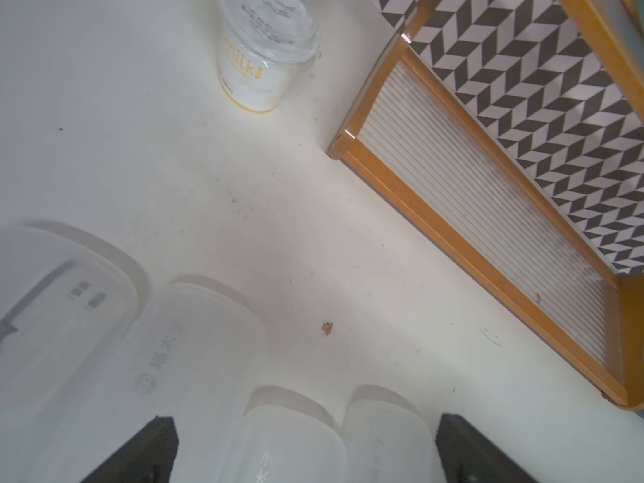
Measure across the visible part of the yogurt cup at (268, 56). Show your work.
Real span ≈ 7.0 cm
Opposite edges: (218, 56), (316, 56)
Span in the image = 316 - 218 = 98 px
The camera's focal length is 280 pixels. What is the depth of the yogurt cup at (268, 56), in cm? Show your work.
Depth = focal length * real span / span in the image = 280 * 7.0 / 98 = 20.0 cm
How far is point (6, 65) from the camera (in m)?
0.17
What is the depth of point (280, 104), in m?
0.25
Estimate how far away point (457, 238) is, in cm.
28.2
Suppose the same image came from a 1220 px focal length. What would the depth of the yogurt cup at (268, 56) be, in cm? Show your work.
Depth = focal length * real span / span in the image = 1220 * 7.0 / 98 = 87.1 cm
